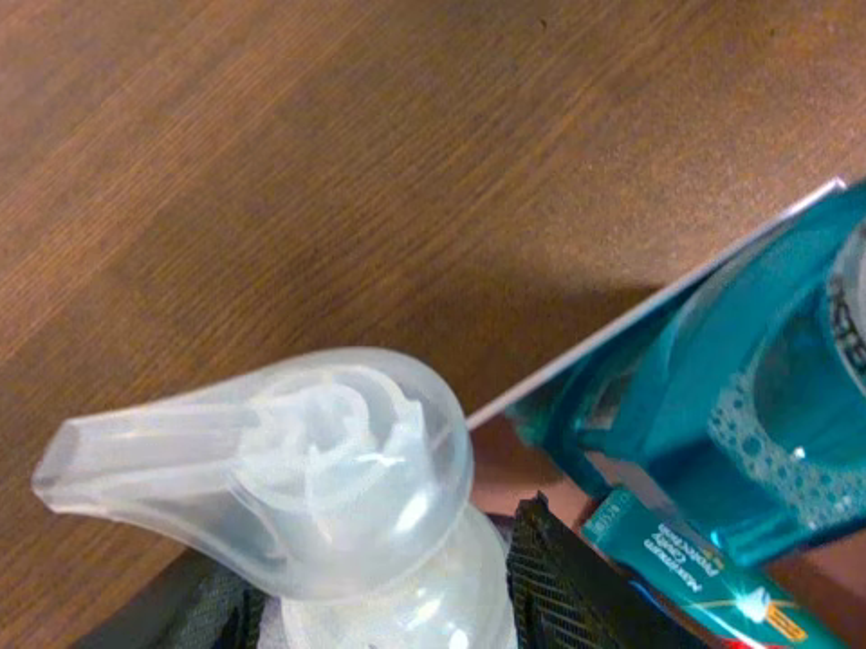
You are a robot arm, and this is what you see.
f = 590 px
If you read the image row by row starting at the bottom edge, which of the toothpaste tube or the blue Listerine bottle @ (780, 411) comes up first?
The toothpaste tube.

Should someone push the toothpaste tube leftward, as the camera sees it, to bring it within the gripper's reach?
Yes.

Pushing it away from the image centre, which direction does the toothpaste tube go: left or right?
Right.

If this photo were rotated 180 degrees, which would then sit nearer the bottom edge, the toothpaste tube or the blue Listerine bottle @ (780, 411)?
The blue Listerine bottle.

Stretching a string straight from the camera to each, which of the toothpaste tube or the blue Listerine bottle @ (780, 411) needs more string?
The toothpaste tube.

